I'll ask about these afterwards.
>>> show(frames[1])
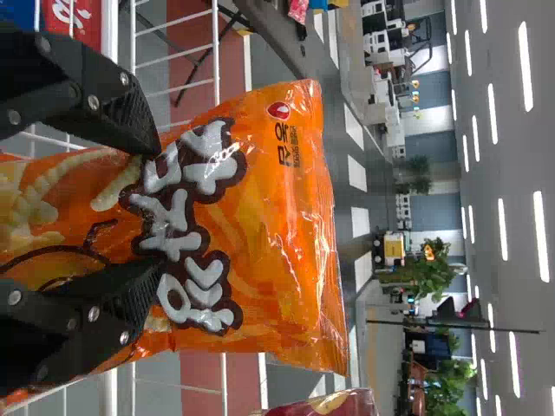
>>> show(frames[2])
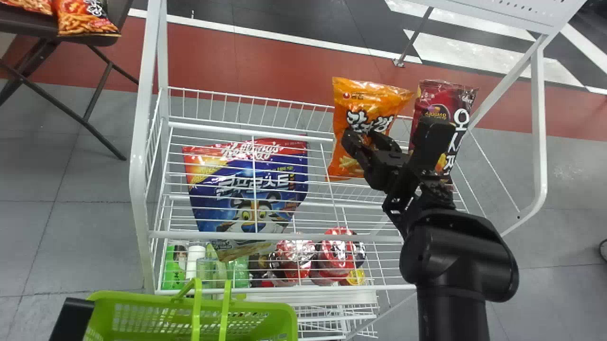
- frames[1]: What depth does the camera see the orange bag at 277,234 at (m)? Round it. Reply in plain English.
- The depth is 0.16 m.
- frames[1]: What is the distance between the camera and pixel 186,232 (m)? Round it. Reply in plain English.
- It's roughly 0.17 m from the lens.
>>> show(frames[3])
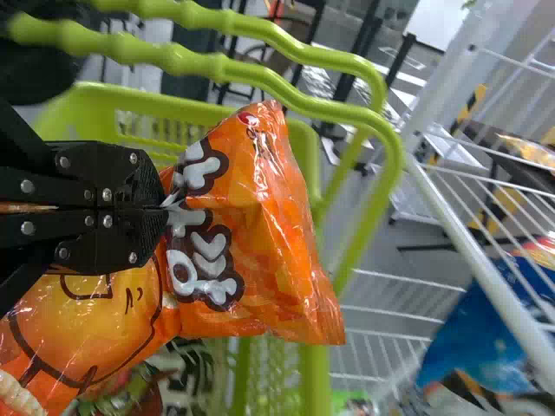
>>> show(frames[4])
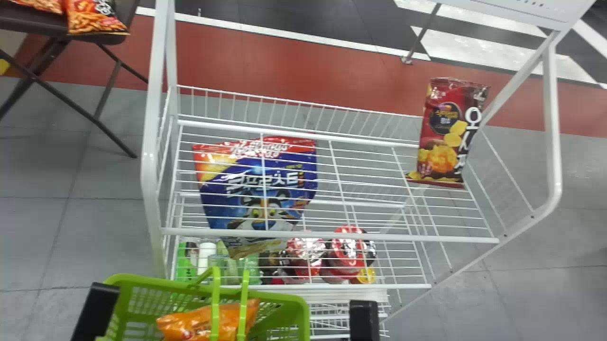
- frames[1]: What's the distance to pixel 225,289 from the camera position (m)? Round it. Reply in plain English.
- It's about 0.17 m away.
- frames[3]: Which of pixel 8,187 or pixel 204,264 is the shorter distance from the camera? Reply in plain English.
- Pretty sure it's pixel 8,187.
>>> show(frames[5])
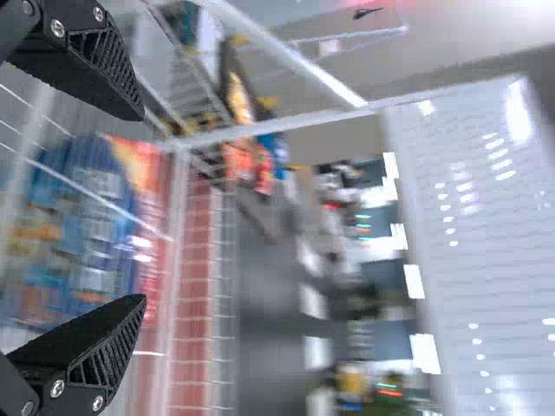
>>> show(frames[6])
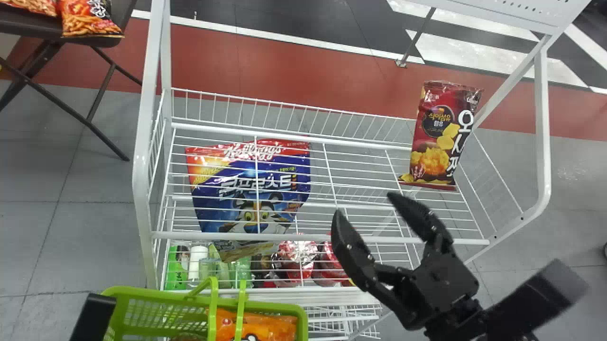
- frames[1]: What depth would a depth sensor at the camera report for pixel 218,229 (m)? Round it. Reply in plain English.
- It's 0.16 m away.
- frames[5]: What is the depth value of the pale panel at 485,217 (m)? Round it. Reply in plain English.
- Around 0.42 m.
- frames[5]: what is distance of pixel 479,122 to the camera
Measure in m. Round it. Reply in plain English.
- Depth: 0.46 m.
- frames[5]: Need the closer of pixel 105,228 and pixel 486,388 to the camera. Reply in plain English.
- Pixel 486,388 is closest.
